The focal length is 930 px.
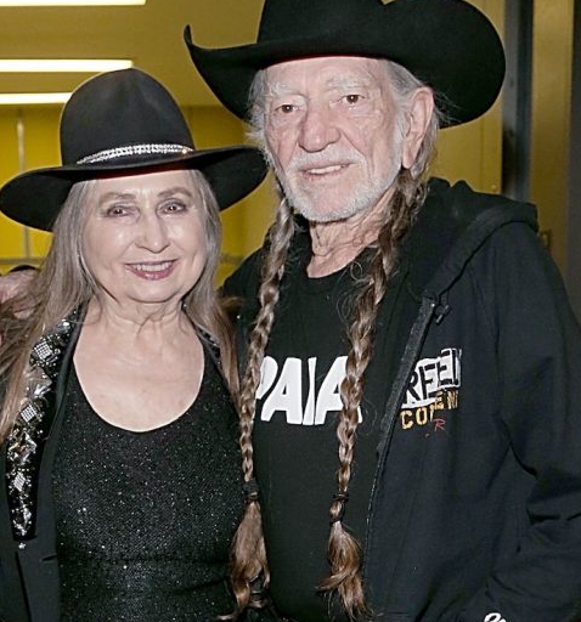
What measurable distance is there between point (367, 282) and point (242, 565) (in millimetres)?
586

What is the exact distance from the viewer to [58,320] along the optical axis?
1.86m

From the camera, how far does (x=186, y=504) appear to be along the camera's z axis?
68.4 inches

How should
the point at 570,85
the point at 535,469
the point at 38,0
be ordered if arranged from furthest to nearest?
the point at 38,0, the point at 570,85, the point at 535,469

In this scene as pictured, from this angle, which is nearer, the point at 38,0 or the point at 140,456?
the point at 140,456

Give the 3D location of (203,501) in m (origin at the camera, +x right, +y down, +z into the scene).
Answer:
(-0.16, 0.36, 1.75)

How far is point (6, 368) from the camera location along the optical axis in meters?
1.77

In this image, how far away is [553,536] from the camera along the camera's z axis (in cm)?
146

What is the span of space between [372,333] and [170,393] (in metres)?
0.46

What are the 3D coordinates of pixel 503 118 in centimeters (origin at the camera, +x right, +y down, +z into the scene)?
(70, -63, 304)

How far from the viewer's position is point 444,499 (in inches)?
58.5

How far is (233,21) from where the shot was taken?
686 cm

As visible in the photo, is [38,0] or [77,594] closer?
[77,594]

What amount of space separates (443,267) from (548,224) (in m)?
1.35

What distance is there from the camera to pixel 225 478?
5.86 feet

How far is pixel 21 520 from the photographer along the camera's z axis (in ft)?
5.50

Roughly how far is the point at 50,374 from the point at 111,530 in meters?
0.32

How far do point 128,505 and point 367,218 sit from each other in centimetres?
69

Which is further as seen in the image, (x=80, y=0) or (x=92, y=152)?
(x=80, y=0)

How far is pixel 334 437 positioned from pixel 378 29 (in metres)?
0.70

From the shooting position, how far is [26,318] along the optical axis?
1.88 m

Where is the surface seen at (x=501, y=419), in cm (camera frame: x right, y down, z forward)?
(35, 18, 152)

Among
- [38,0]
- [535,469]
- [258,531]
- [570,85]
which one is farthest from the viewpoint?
[38,0]
